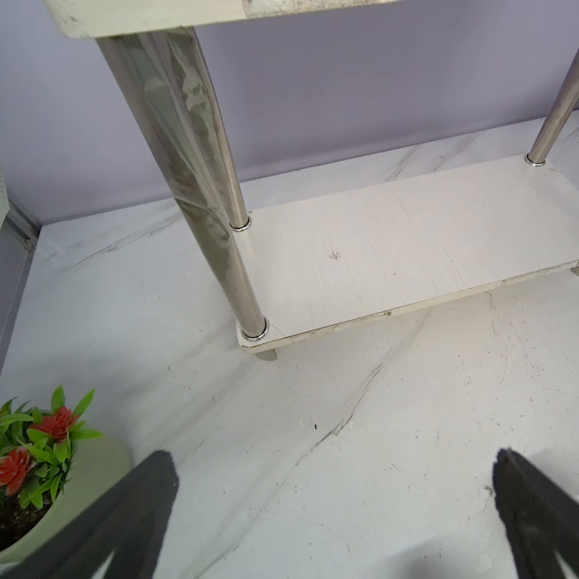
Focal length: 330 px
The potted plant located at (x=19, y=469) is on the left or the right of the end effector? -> left
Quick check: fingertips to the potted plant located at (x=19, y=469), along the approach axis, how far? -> 9.3 cm
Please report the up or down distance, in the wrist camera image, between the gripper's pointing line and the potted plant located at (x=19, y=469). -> down 13.2 cm
